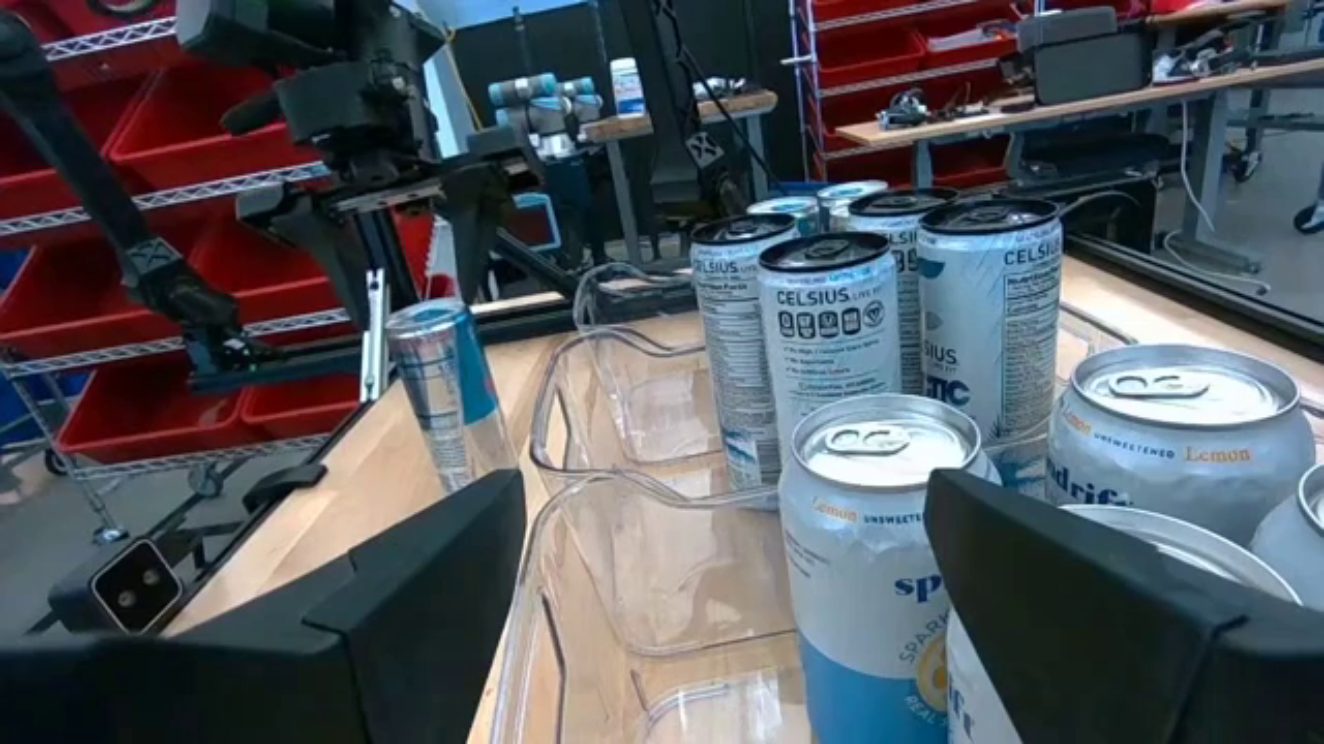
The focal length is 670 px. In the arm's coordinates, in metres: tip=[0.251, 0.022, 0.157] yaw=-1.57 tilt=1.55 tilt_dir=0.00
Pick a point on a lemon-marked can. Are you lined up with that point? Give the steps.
Lemon-marked can: at (1169, 443)
Going straight down, the gripper lands: below the picture
Offset right in the picture ≈ 0.121 m
Offset up in the picture ≈ 0.067 m
Picture right, in the arm's axes = (cos(yaw), sin(yaw)) = (cos(-1.57), sin(-1.57)) = (0.001, -1.000)
Picture up, in the arm's axes = (-sin(yaw), cos(yaw)) = (1.000, 0.001)
Move = offset right × picture right + offset up × picture up = 0.121 × (0.001, -1.000) + 0.067 × (1.000, 0.001) = (0.067, -0.121) m
Target = tip + move = (0.251, 0.022) + (0.067, -0.121) = (0.318, -0.099) m
Distance to move = √(0.067² + (-0.121)²) = 0.138 m
Lined up (within 0.02 m)? 0.138 ≥ 0.02, so no
